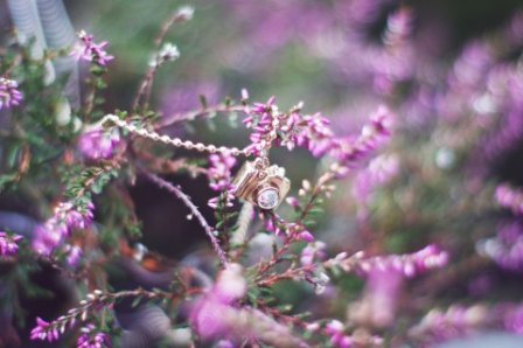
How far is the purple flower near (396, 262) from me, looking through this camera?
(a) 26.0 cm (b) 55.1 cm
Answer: a
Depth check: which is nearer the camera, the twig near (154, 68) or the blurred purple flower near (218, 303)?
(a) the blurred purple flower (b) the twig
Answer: a
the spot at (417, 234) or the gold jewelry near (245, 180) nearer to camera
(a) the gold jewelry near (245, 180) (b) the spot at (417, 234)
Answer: a
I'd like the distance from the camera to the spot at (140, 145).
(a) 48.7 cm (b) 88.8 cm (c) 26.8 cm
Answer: c
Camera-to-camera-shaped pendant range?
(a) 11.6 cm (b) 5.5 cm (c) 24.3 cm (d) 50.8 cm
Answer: c
